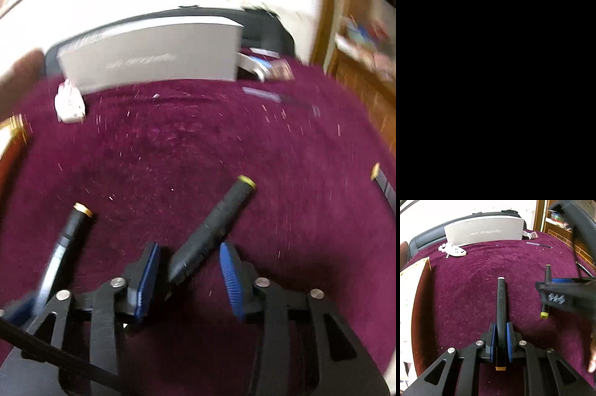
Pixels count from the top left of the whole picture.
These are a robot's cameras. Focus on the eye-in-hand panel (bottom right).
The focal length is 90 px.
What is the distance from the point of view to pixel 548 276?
160 millimetres

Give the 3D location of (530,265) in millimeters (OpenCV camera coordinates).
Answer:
(77, -79, 208)

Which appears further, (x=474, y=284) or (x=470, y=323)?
(x=474, y=284)

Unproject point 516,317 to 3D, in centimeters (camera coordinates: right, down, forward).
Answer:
(2.7, 2.9, 13.1)

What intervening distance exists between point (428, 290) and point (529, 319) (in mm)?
214

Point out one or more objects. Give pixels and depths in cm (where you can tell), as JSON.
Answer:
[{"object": "black marker", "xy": [501, 305], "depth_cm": 13.1}, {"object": "gold-edged box", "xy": [401, 293]}, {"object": "maroon cloth", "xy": [469, 290], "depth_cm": 16.2}, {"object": "thin pen", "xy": [540, 245], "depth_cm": 29.9}, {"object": "grey box", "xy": [484, 231], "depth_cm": 25.8}]

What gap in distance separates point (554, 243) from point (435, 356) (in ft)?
1.894

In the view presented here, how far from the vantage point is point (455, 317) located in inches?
5.17

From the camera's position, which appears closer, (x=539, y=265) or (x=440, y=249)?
(x=539, y=265)

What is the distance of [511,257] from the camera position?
22.8 centimetres

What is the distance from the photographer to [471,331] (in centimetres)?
11.9

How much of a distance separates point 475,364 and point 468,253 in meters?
0.277

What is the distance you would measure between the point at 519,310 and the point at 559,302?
0.236ft

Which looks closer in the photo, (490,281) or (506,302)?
(506,302)

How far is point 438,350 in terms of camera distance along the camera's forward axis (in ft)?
0.322

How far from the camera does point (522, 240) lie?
0.314 metres

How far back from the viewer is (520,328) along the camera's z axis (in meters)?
0.121

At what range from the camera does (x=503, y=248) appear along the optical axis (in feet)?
0.869
